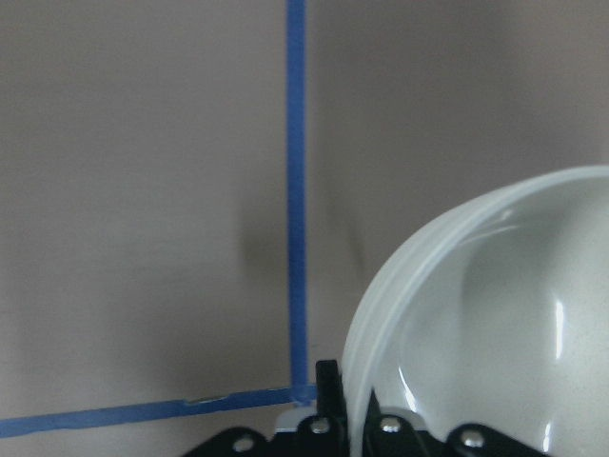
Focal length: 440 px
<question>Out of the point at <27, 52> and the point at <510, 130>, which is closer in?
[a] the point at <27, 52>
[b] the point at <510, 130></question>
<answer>a</answer>
